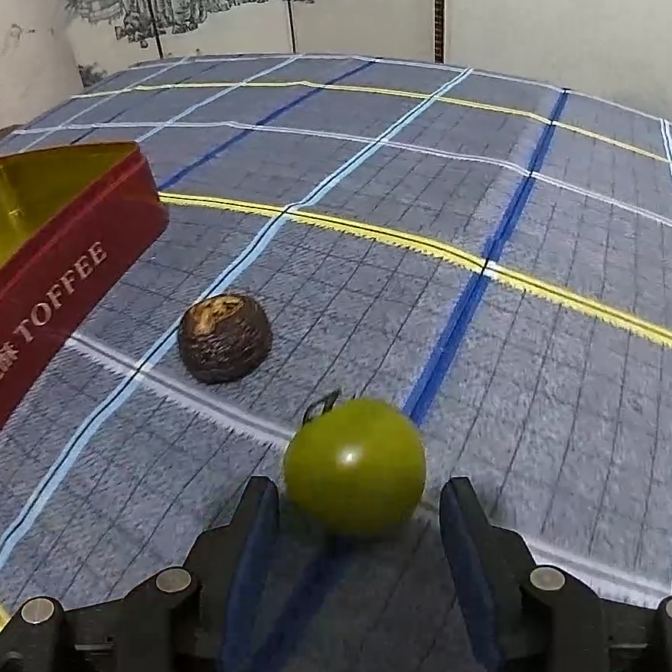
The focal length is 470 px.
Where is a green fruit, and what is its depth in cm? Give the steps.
Location: (353, 465)
Endpoints: (302, 425), (415, 506)
Size in pixels = sqrt((415 - 302)^2 + (506 - 425)^2) = 139 px
True size: about 3.5 cm
Distance from the camera = focal length * true size / size in pixels = 470 * 3.5 / 139 = 11.8 cm
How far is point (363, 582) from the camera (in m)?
0.12
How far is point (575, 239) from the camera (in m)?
0.21
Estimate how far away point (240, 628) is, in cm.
7.2
